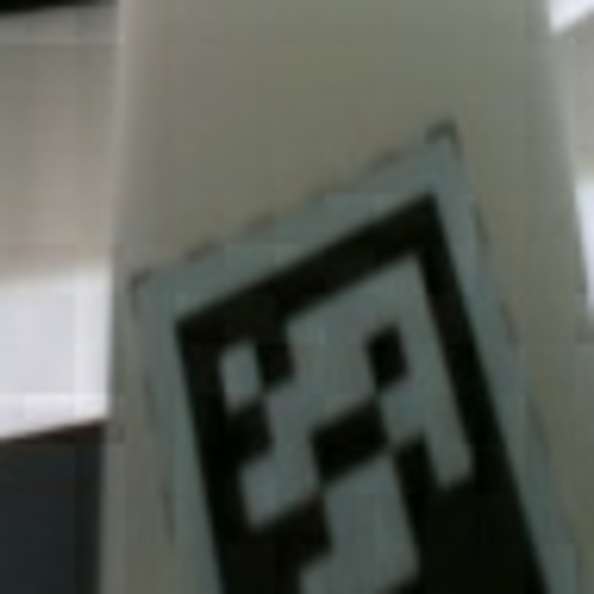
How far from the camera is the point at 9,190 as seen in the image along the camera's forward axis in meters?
0.137

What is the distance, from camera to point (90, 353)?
14.0cm

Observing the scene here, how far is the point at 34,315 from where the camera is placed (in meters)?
0.135

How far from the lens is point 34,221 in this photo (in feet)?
0.444

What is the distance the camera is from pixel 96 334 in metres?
0.138

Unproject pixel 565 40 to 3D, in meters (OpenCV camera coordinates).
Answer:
(0.039, -0.021, 0.144)

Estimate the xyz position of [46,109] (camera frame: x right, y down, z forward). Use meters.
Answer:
(-0.036, -0.015, 0.142)

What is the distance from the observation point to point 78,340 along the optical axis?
5.45 inches

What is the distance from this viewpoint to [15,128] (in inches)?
5.55

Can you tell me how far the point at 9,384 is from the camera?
14.1 centimetres

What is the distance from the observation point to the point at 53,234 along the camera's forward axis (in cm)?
13.5
